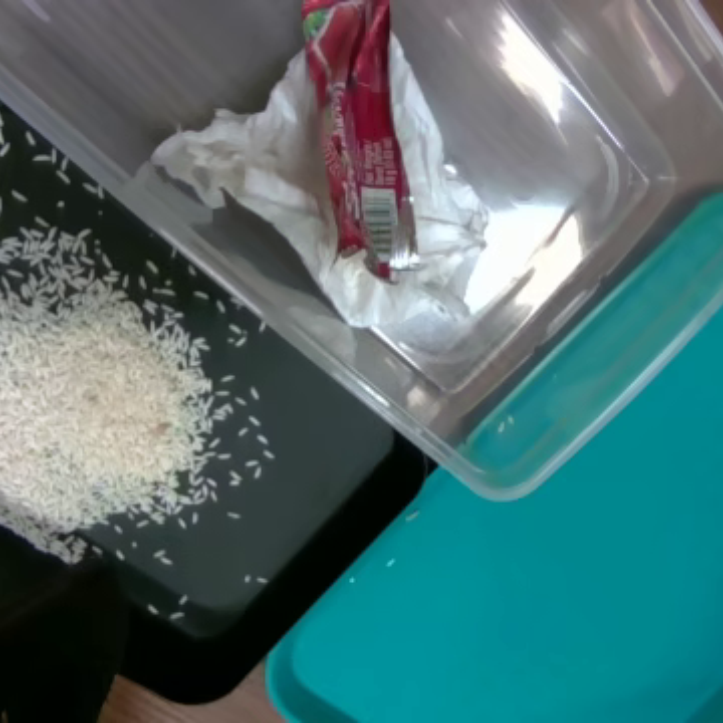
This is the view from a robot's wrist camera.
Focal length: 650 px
The side offset from the fingertips to the teal tray at (539, 609) works out to 62 millimetres right.
From the hand's current position, the black tray at (320, 511) is to the left.
Seen from the wrist camera, the teal tray at (539, 609) sits off the gripper axis vertically, at 248 millimetres down.
